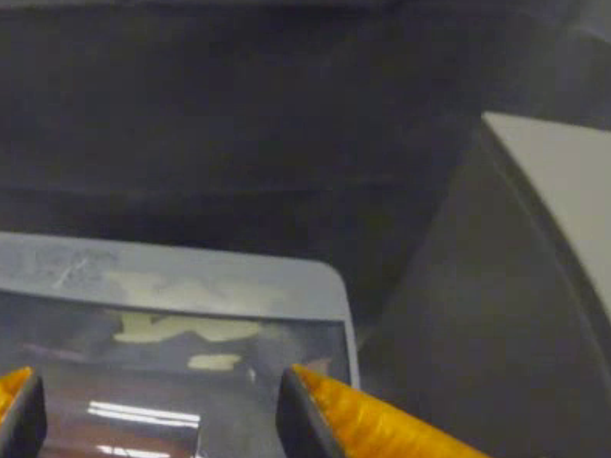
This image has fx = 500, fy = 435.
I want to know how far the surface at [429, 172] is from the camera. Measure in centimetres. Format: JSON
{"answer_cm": 56.0}

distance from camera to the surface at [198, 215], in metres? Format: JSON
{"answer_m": 0.537}

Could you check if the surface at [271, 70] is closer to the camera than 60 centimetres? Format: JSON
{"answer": true}

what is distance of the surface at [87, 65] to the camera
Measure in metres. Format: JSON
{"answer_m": 0.389}

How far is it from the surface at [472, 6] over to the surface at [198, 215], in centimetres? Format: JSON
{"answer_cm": 38.5}

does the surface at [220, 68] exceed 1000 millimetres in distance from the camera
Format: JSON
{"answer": false}

